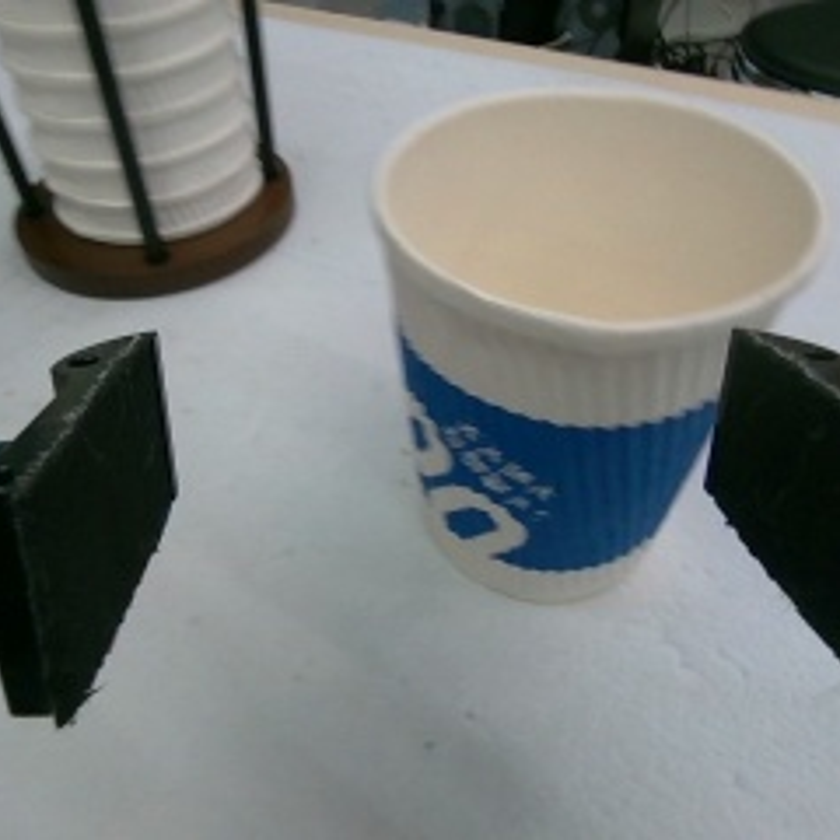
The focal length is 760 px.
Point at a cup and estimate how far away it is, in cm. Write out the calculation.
Position in the image: (600, 225)
Opposite edges: (424, 504), (667, 103)
Apparent size = √((667 − 424)² + (504 − 103)²) = 469 px
Real size ≈ 9.6 cm
Distance = focal length × real size ÷ apparent size = 760 × 9.6 ÷ 469 = 15.6 cm
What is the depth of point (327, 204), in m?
0.305
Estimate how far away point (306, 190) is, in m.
0.314
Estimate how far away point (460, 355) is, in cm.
12.6
